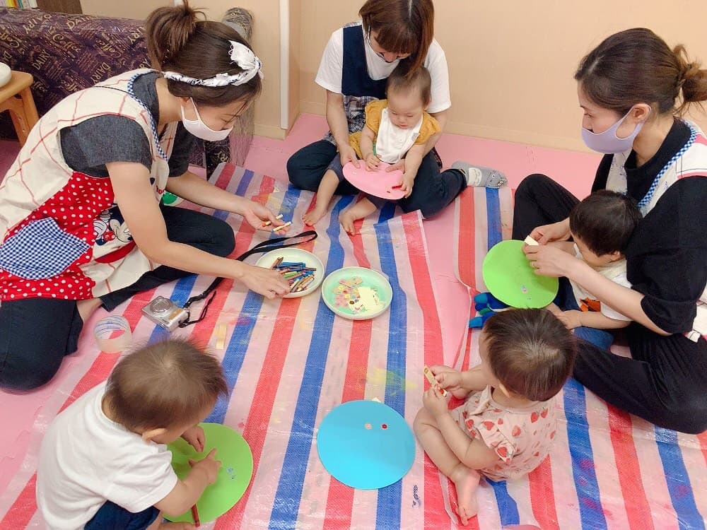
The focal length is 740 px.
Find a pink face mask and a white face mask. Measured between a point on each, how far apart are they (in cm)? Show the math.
Pink face mask: at (610, 138), depth ≈ 159.1 cm
White face mask: at (203, 127), depth ≈ 159.4 cm
Gap across the image ≈ 87.6 cm
Depth gap = 159.4 - 159.1 = 0.3 cm
Total distance = sqrt(gap across the image^2 + depth gap^2) = sqrt(87.6^2 + 0.3^2) = 87.6 cm
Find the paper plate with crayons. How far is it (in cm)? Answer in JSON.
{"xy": [295, 269], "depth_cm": 191.2}
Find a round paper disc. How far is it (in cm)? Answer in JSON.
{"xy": [227, 472], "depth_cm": 149.8}
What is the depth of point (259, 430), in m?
1.59
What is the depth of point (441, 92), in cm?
211.4
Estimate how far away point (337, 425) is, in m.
1.59
